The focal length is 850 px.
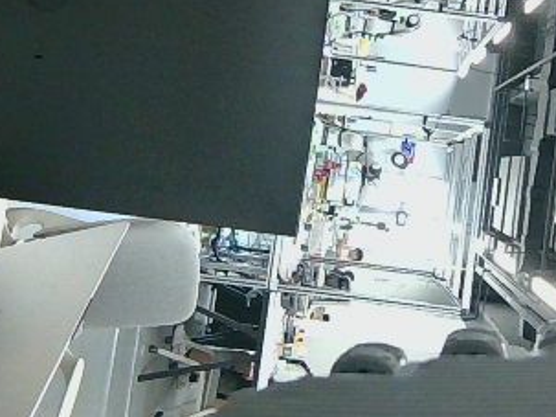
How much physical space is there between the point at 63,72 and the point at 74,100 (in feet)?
0.084

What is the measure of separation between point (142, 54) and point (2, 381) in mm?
346

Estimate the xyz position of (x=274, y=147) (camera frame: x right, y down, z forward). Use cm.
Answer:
(-0.3, -5.3, 74.8)

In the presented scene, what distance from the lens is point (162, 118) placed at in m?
0.759

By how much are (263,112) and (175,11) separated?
0.380 ft

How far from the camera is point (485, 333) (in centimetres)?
14.3

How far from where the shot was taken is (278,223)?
76.0 cm

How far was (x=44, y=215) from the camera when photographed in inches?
47.45

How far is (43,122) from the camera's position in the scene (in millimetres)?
777

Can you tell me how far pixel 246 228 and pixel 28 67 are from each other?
0.775 ft

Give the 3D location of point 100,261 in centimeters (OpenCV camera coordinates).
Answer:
(-18.6, 5.5, 94.8)

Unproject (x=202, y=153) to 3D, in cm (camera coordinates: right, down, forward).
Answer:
(-6.5, -4.9, 75.8)

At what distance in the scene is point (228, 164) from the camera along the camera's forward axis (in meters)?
0.756

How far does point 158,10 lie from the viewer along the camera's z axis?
29.47 inches

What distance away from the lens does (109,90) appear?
0.764 metres

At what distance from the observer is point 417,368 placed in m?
0.116

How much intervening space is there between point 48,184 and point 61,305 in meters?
0.172

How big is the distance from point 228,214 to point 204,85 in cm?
11.4
